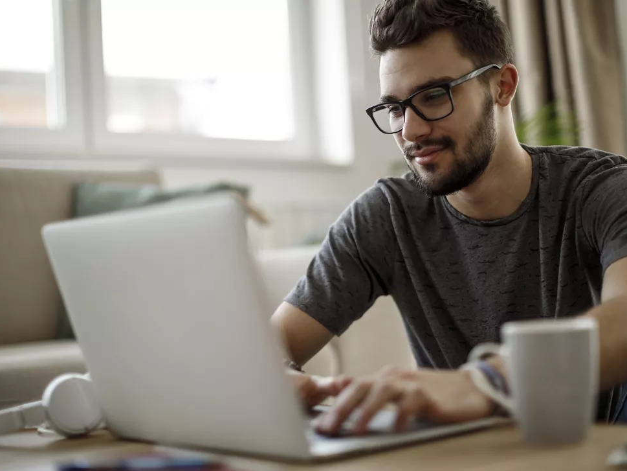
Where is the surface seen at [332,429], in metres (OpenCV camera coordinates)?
(0.02, 0.17, 0.70)

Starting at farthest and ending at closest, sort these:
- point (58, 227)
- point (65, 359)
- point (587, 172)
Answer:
point (65, 359) > point (587, 172) > point (58, 227)

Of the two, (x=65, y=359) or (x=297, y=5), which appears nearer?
(x=65, y=359)

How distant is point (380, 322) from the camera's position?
210 centimetres

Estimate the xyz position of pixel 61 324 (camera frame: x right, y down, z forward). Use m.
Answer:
(-0.71, 0.25, 2.24)

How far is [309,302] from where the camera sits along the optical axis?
1.32m

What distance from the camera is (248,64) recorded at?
3509mm

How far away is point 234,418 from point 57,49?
263 cm

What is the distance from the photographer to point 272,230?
314cm

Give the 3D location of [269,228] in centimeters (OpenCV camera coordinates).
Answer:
(-17, -3, 310)

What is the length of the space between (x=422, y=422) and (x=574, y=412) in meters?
0.16

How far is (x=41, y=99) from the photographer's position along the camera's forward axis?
2997 millimetres

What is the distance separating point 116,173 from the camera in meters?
2.51

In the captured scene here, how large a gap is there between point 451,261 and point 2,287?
139cm

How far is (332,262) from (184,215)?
77 centimetres

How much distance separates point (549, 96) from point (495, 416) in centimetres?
294

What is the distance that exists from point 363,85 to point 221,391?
118 inches

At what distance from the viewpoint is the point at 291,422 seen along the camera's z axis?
2.03 feet

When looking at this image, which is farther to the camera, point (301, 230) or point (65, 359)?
point (301, 230)

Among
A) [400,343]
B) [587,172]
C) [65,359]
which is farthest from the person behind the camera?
[400,343]

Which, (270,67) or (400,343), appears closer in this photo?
(400,343)

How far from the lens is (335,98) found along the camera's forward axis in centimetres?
356

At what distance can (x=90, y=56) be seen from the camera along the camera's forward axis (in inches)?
119
